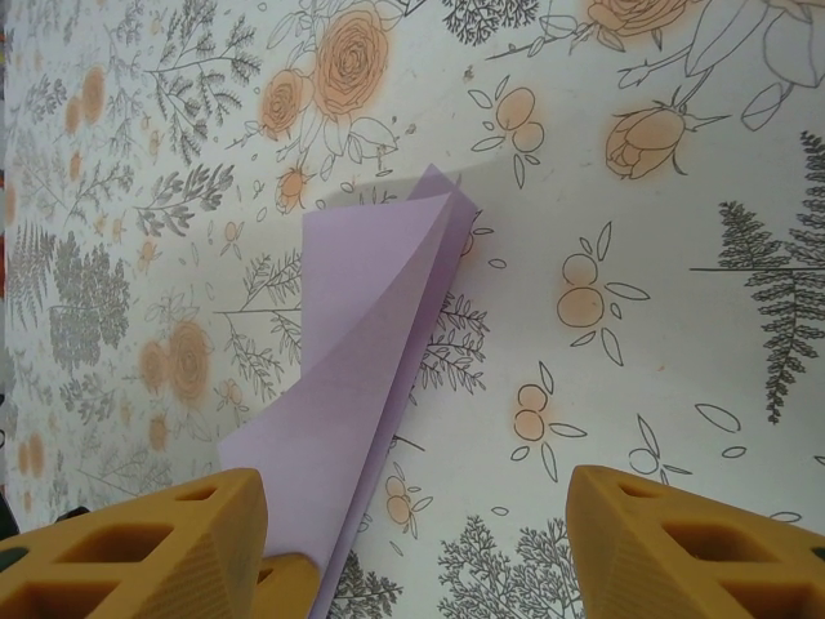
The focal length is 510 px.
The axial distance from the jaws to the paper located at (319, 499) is 5.5 cm.
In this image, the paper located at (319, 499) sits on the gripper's left.
